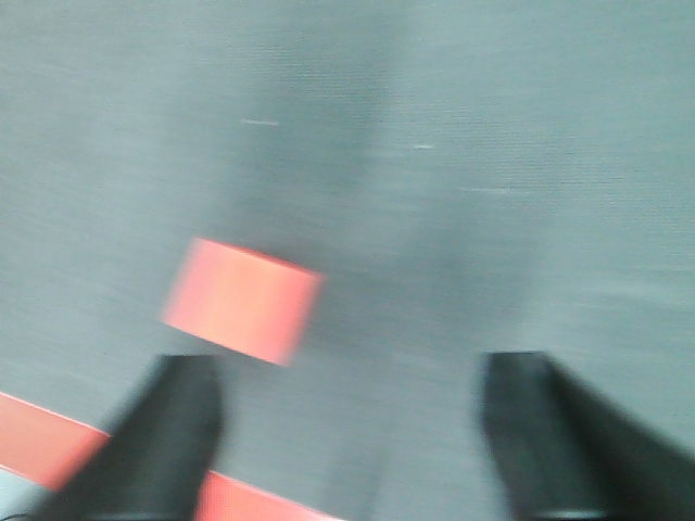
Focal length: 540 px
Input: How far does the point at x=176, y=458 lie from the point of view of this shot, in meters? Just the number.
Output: 0.080
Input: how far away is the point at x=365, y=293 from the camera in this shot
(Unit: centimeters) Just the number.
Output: 22.1
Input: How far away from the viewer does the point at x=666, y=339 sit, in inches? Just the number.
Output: 8.4
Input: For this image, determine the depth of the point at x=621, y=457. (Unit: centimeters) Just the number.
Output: 7.9
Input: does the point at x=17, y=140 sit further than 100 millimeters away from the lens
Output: Yes
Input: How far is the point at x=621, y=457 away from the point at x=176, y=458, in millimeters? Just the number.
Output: 66
